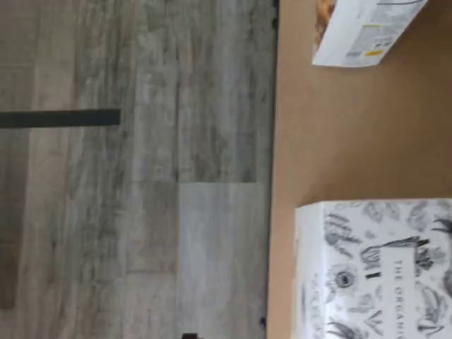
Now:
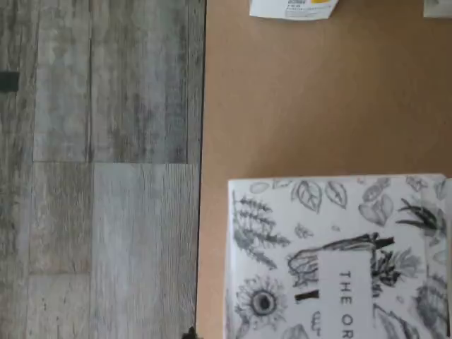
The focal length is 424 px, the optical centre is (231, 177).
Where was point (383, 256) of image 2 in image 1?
[422, 250]
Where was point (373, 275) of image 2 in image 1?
[416, 262]
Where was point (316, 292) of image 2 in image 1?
[379, 273]
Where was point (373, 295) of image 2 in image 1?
[415, 275]
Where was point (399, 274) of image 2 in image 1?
[432, 262]
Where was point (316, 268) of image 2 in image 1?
[379, 258]
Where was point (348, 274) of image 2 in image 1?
[400, 262]
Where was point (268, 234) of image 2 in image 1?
[347, 236]
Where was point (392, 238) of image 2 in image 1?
[428, 239]
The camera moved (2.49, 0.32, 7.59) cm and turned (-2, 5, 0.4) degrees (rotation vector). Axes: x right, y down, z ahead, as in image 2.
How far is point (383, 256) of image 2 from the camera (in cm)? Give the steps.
Match in image 1: (422, 250)
Lens distortion: small
Corrected for the turn = (422, 250) rotated by (2, -5, -0.4) degrees = (379, 231)
Parallax in y = 231 - 256 = -25 px
Pixels from centre = 231 - 177 = 54 px
Depth = (focal length × move down - pixels from centre × move ahead) / parallax = (424 × 0.32 - 54 × 7.59) / (-25) = (135.68 - 409.86) / (-25) = -274.18 / (-25) = 11.0 cm
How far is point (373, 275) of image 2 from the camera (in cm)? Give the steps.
Match in image 1: (416, 262)
Lens distortion: small
Corrected for the turn = (416, 262) rotated by (2, -5, -0.4) degrees = (373, 243)
Parallax in y = 243 - 275 = -32 px
Pixels from centre = 243 - 177 = 66 px
Depth = (focal length × move down - pixels from centre × move ahead) / parallax = (424 × 0.32 - 66 × 7.59) / (-32) = (135.68 - 500.94) / (-32) = -365.26 / (-32) = 11.4 cm
